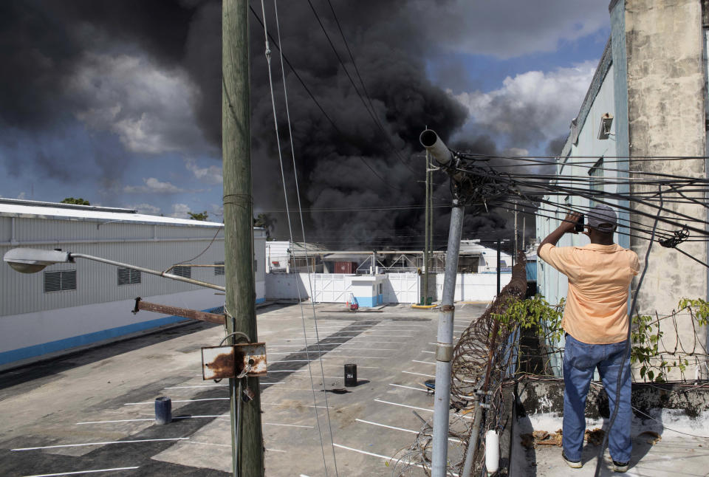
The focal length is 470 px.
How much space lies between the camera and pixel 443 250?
1607 inches

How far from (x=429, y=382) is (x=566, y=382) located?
845 centimetres

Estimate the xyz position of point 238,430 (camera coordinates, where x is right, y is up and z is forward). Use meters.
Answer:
(-0.88, -1.45, 3.58)

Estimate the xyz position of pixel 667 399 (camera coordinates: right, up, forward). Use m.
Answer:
(2.58, -1.33, 3.91)

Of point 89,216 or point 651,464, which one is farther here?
point 89,216

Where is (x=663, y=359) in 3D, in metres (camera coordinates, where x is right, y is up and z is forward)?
(3.31, -1.30, 5.07)

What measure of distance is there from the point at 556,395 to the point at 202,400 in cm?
938

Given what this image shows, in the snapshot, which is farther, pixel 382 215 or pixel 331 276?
pixel 382 215

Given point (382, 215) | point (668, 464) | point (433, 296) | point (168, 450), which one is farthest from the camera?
point (382, 215)

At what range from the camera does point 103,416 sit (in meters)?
10.4

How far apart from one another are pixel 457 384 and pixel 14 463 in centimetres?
871

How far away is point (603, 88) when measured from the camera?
695cm

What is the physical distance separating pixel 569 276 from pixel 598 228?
373 mm

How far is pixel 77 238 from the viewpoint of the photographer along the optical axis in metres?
18.8

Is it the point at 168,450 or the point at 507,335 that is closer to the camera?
the point at 507,335

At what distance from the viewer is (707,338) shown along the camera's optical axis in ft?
16.8

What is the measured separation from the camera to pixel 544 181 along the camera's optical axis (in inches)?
180

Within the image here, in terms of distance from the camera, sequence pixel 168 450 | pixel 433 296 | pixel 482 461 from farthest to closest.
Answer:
1. pixel 433 296
2. pixel 168 450
3. pixel 482 461

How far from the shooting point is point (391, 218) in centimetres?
5141

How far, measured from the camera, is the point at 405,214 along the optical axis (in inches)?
2099

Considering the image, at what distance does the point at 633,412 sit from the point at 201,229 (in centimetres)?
2547

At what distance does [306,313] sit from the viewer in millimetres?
26172

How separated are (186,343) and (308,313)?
8449 mm
